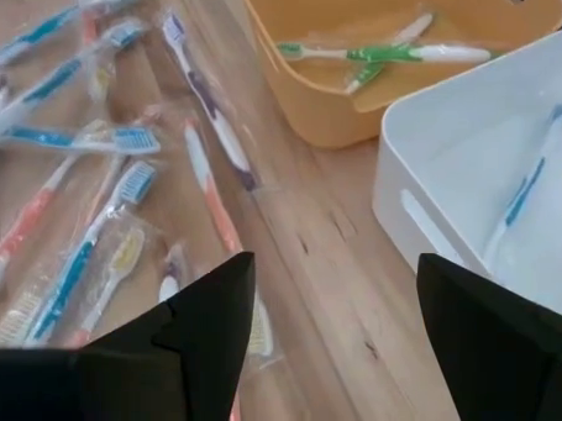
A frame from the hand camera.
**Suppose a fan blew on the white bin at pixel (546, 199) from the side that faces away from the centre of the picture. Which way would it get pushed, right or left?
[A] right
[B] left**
B

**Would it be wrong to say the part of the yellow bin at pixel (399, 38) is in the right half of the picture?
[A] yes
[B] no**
B

